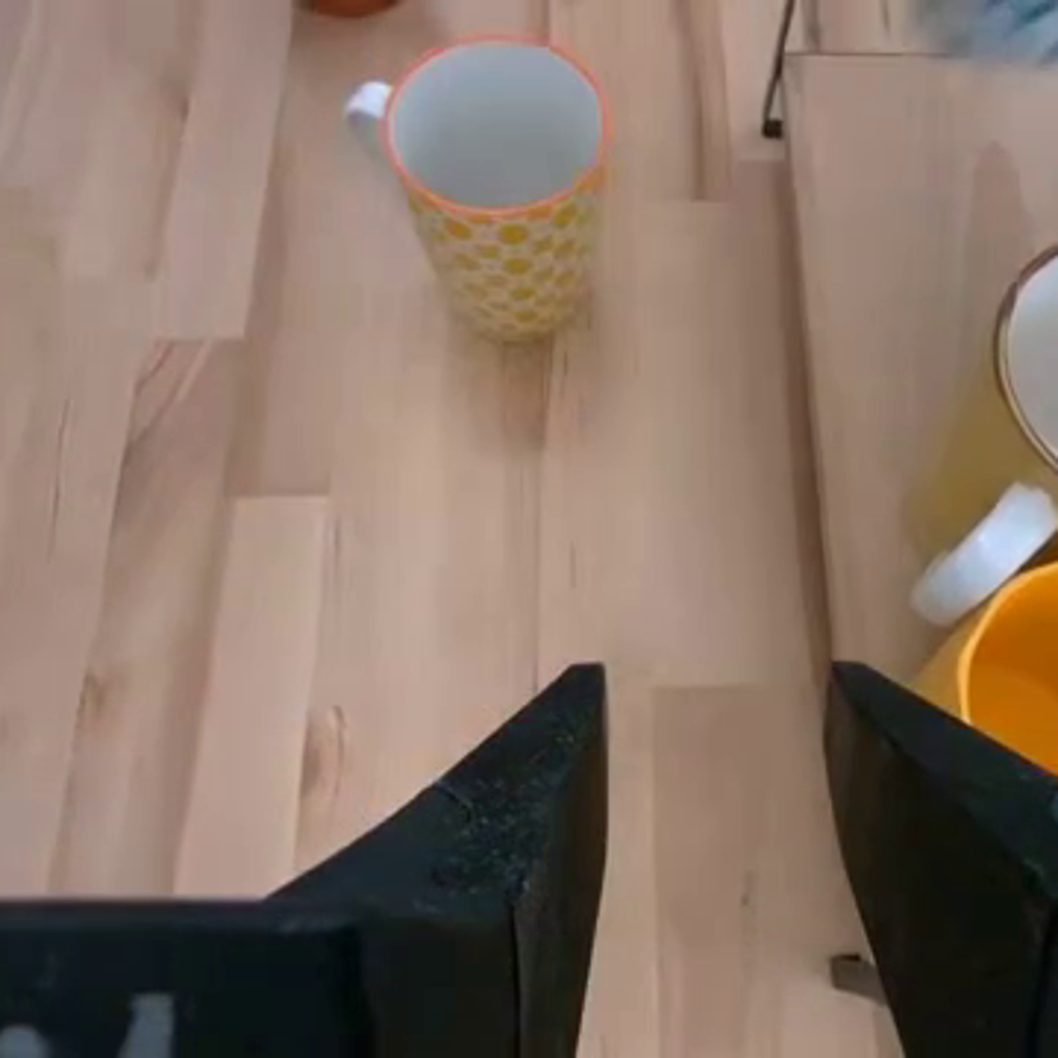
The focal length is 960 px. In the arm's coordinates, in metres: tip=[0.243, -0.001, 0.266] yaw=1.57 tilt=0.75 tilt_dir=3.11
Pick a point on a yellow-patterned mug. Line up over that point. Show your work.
Yellow-patterned mug: pixel (492, 148)
Going straight down, the gripper lands at: (645, 858)
Gap right in the picture ~ -0.066 m
Gap up in the picture ~ 0.279 m
Picture right, in the arm's axes = (cos(yaw), sin(yaw)) = (cos(1.57), sin(1.57)) = (0.001, 1.000)
Picture up, in the arm's axes = (-sin(yaw), cos(yaw)) = (-1.000, 0.001)
Move = gap right * picture right + gap up * picture up = -0.066 * (0.001, 1.000) + 0.279 * (-1.000, 0.001) = (-0.279, -0.066) m
New position = tip + move = (0.243, -0.001) + (-0.279, -0.066) = (-0.036, -0.067) m
Length of the move = sqrt((-0.279)**2 + (-0.066)**2) = 0.287 m
Already lined up (within 0.02 m)? 0.287 >= 0.02, so no
